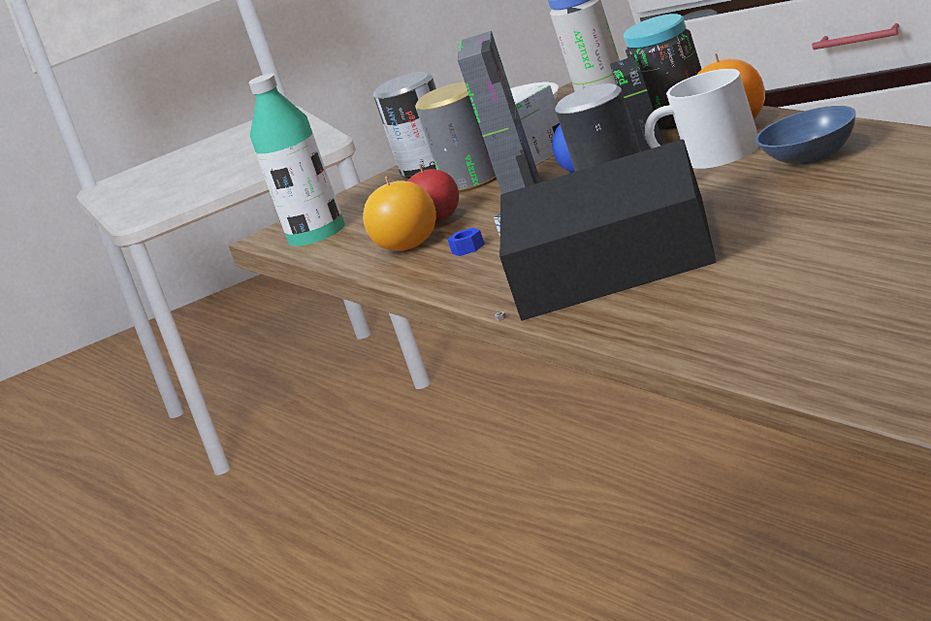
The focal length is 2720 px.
- Please give distance of pixel (510, 76) from the can at (405, 120). (Unit: cm) Answer in a sentence.
- Pixel (510, 76) and the can at (405, 120) are 257 cm apart.
- Say how far the mug at (710, 118) is from the box at (603, 230). (Unit: cm) Reply in plain English.
- Straight-line distance, the mug at (710, 118) to the box at (603, 230): 33 cm.
- distance from pixel (820, 156) to pixel (338, 227), in cm? Answer in a sentence.
- From pixel (820, 156) to pixel (338, 227) it is 61 cm.
- How much is the distance from pixel (609, 301) to pixel (539, 87), in cm? Answer in a sentence.
- The segment joining pixel (609, 301) and pixel (539, 87) has a length of 57 cm.
